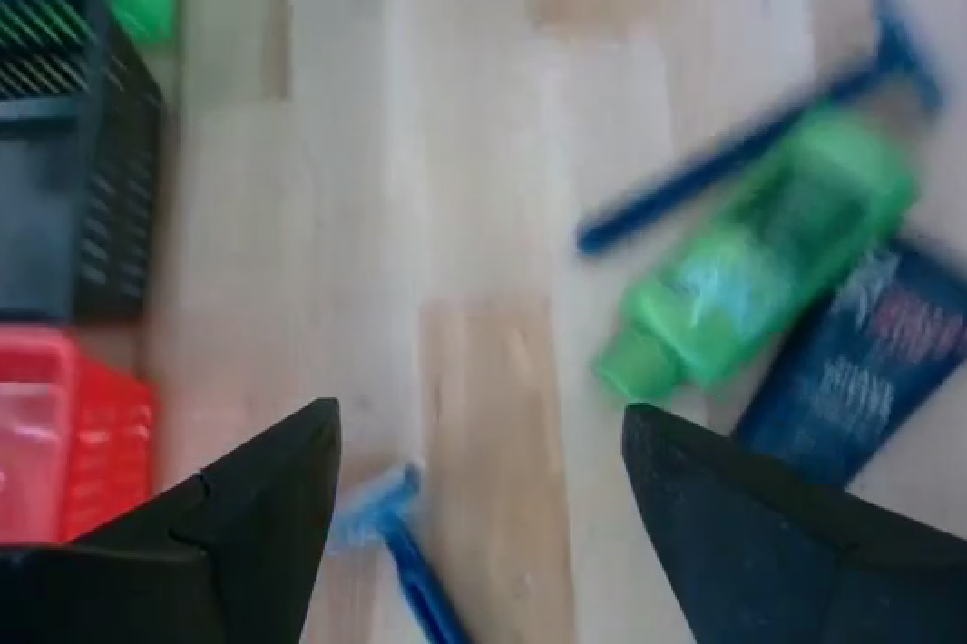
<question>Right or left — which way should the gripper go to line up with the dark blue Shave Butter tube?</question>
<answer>right</answer>
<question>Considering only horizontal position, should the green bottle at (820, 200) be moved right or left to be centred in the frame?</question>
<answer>left</answer>
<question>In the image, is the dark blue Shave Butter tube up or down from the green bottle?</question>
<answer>down</answer>
